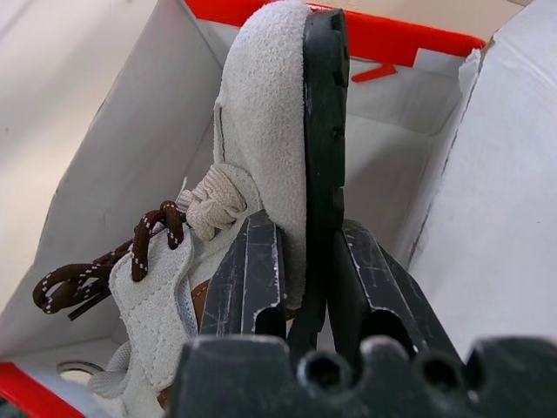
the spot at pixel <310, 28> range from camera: 7 centimeters
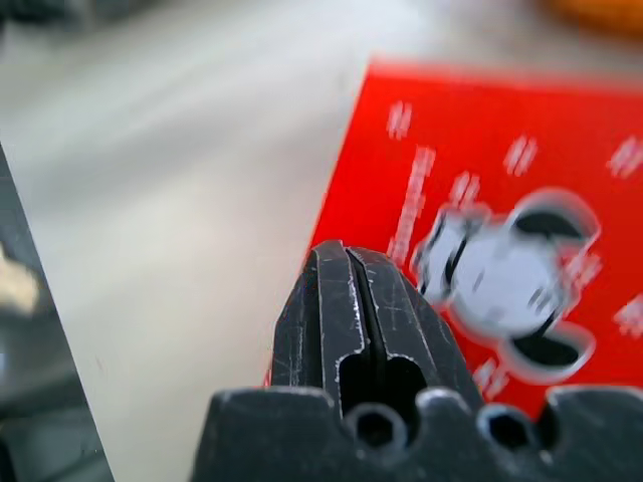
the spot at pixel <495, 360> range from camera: 11 centimeters
